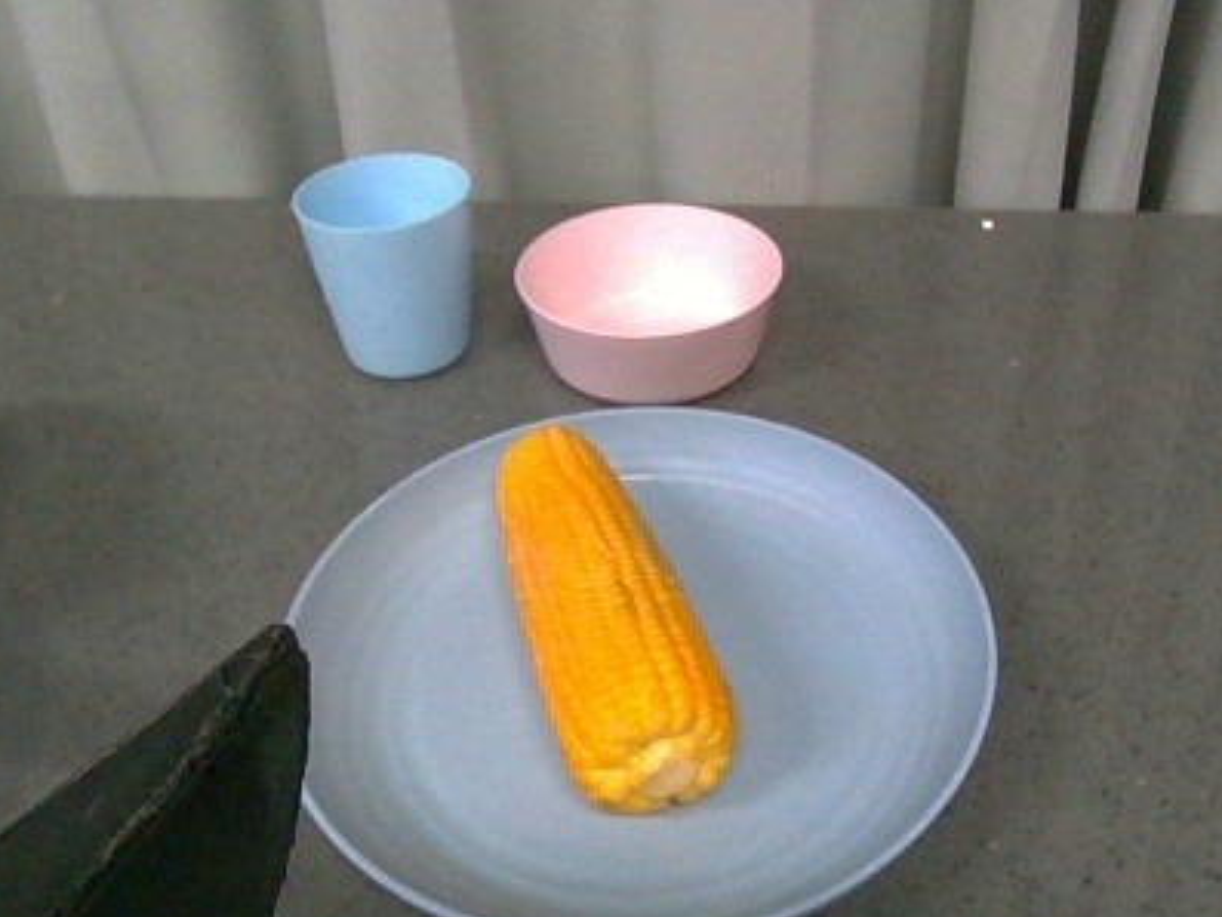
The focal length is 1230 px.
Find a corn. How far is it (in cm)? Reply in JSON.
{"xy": [629, 675], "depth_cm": 34.7}
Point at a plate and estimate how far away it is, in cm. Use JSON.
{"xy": [841, 604], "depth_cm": 42.7}
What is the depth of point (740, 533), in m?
0.457
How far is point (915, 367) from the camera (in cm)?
56.5
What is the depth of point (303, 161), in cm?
74.5
